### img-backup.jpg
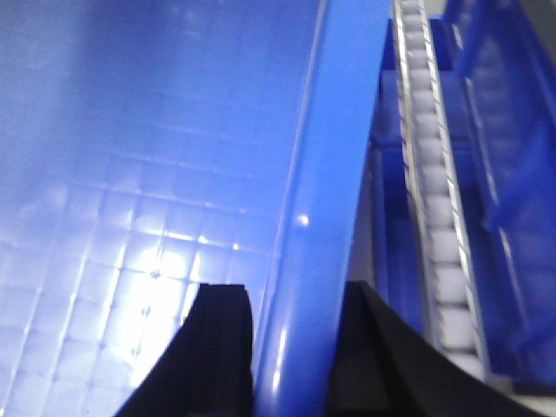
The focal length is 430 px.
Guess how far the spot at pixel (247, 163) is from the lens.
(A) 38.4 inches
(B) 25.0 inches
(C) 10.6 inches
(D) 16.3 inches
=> C
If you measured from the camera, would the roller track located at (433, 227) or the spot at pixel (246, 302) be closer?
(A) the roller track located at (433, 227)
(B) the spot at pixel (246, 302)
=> B
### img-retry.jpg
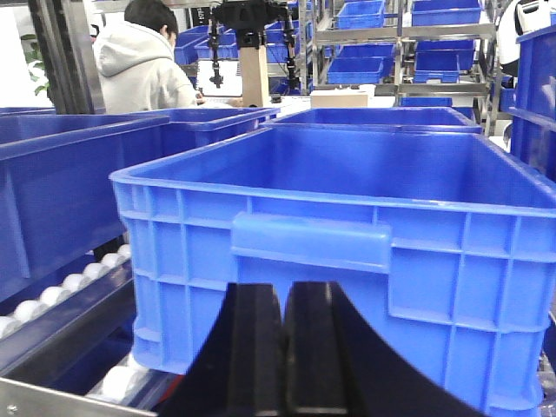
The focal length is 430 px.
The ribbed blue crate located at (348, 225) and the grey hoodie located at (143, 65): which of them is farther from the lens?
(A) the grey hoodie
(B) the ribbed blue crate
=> A
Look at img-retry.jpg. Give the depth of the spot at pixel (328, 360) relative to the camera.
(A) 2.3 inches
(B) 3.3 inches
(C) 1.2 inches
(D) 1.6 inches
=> B
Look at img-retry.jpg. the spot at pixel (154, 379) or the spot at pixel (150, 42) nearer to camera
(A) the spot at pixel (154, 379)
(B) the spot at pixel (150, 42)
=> A
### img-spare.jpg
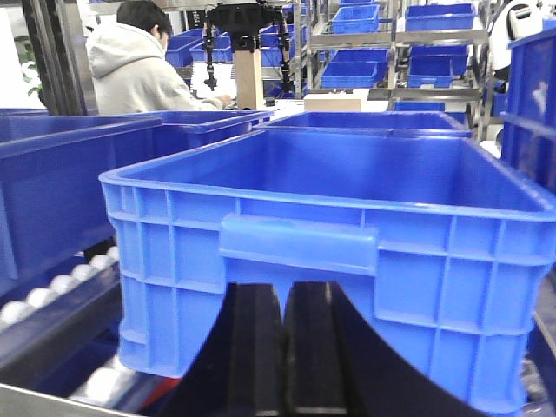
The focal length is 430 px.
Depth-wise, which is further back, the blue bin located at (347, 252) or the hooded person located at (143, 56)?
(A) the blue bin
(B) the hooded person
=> B
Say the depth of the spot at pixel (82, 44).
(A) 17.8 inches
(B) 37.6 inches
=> B
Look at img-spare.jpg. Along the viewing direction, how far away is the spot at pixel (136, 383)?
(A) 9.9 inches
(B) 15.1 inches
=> B
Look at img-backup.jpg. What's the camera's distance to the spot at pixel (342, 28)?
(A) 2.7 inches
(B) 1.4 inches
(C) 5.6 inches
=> C
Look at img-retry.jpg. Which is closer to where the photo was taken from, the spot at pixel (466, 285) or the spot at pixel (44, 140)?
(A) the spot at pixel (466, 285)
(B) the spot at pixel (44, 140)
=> A
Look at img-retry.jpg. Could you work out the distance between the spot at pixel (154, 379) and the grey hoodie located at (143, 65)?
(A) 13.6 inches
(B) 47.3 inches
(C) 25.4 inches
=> B
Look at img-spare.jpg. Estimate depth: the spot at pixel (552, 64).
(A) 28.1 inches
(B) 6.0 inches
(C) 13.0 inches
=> A
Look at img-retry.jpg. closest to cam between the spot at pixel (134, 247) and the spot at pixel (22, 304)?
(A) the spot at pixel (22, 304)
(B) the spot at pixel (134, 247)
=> B
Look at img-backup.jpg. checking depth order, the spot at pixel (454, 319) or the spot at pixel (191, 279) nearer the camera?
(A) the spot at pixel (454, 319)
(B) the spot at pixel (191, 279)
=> B
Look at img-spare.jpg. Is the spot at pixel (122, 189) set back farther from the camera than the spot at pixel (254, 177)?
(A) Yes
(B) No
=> B
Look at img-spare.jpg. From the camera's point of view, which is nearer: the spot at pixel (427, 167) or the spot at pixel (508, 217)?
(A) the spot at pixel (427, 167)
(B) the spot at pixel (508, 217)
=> B
